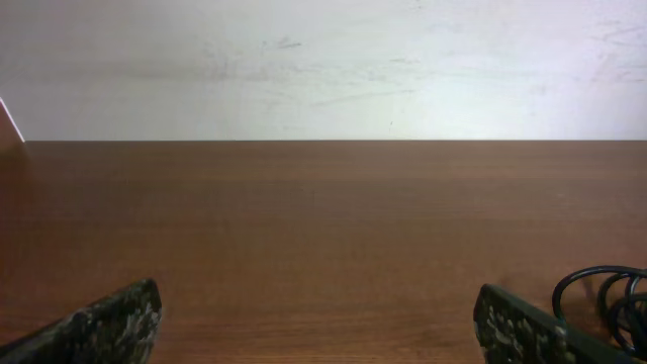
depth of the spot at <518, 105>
The spot at <518, 105> appears at a camera distance of 23.4 inches.
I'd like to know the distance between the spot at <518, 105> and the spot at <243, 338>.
A string stretched from the spot at <518, 105> to the spot at <243, 338> would measure 23.4 inches.
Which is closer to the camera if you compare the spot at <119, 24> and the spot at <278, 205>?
Of the spot at <119, 24> and the spot at <278, 205>, the camera is closer to the spot at <278, 205>.
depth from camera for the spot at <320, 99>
Measured from the camera, the spot at <320, 99> is 23.1 inches away.
